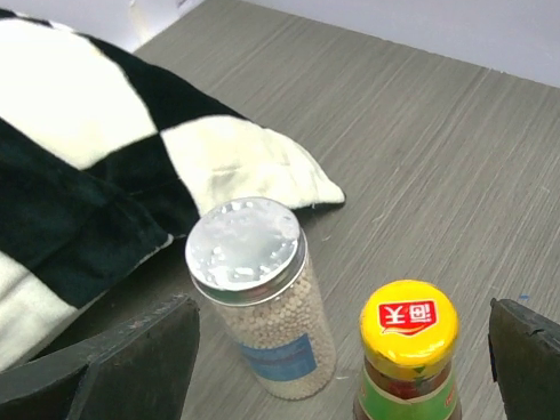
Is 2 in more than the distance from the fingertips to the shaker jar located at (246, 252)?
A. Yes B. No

B

